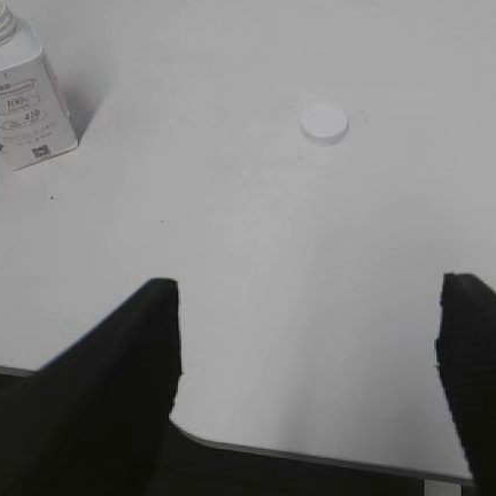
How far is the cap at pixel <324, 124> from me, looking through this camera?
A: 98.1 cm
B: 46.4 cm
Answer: B: 46.4 cm
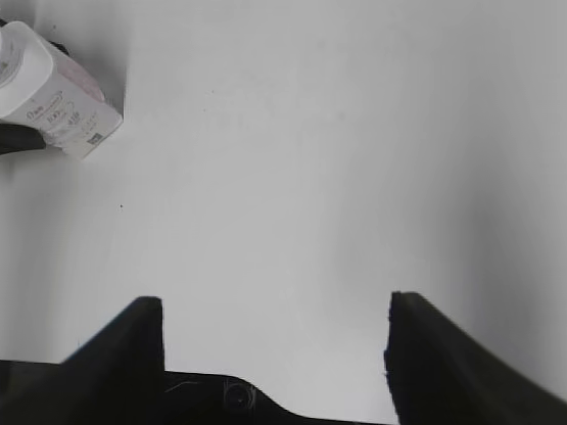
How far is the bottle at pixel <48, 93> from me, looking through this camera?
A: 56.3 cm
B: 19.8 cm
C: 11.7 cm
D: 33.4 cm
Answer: D: 33.4 cm
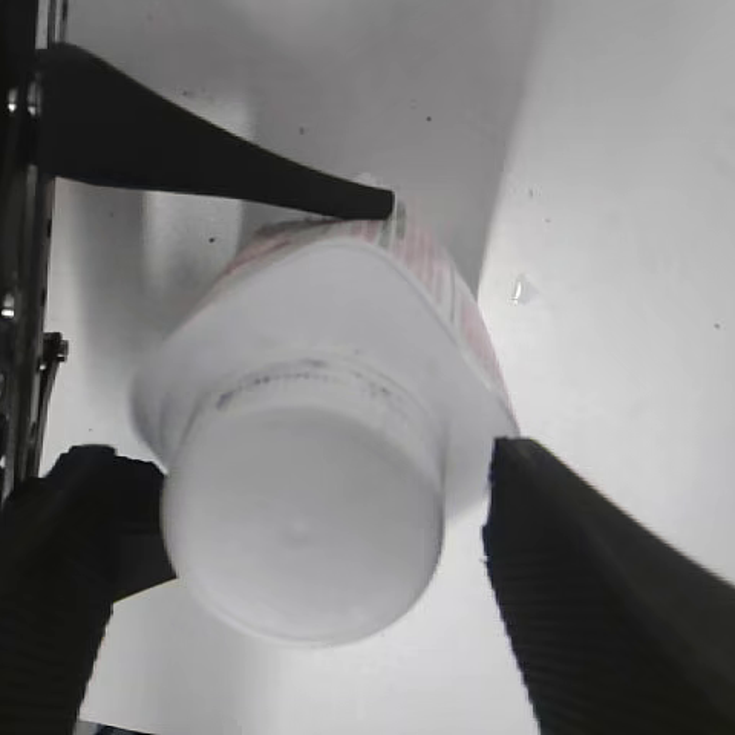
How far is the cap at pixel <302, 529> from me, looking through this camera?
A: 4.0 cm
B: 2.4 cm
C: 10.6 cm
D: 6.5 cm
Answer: C: 10.6 cm
